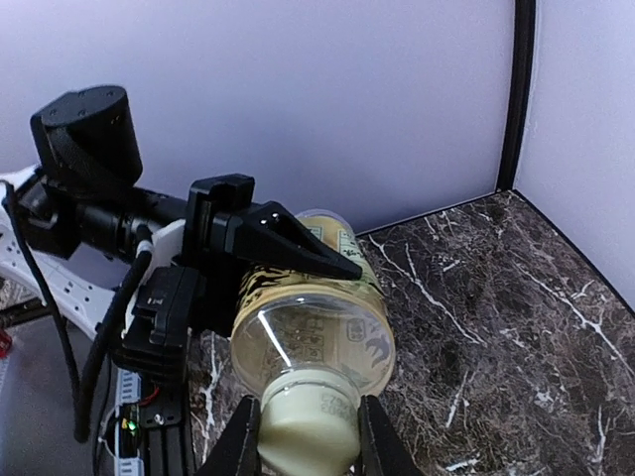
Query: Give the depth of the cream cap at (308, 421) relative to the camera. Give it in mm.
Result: I'd estimate 79 mm.
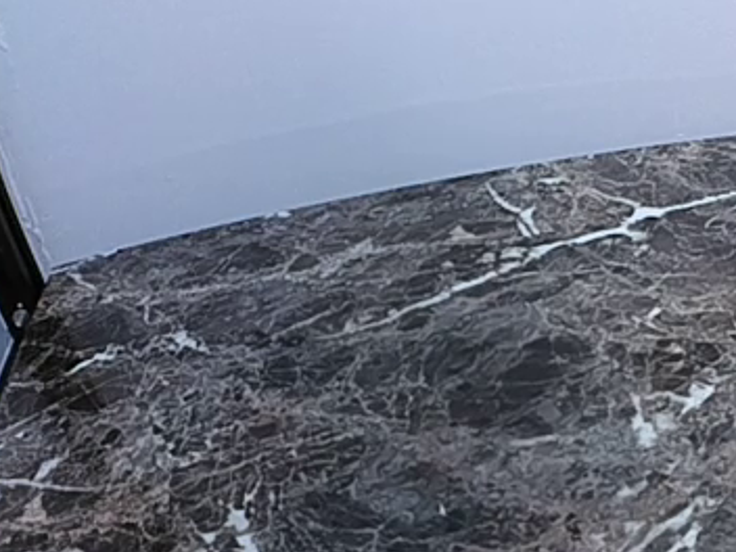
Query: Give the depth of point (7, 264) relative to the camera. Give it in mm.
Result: I'd estimate 438 mm.
